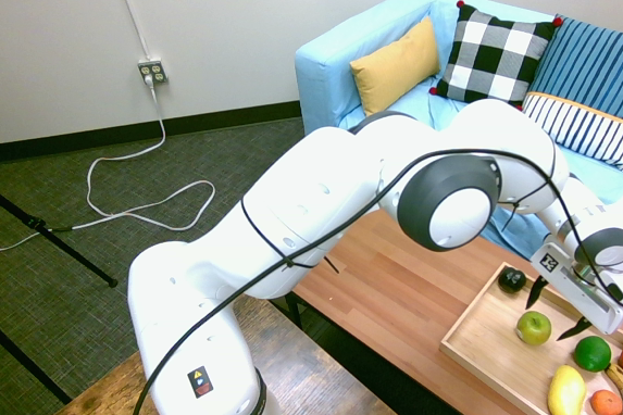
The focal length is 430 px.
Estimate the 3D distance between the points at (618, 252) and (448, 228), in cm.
41.6
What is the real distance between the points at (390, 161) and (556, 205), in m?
0.400
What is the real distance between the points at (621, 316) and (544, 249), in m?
0.178
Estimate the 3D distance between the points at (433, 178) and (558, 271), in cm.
56.0
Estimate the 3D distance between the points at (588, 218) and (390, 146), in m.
0.396
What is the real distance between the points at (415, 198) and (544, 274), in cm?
57.9
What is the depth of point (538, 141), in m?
0.494
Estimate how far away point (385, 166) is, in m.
0.470
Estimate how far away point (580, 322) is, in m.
0.831
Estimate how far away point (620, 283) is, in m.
0.744
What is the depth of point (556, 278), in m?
0.854
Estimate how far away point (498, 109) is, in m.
0.485
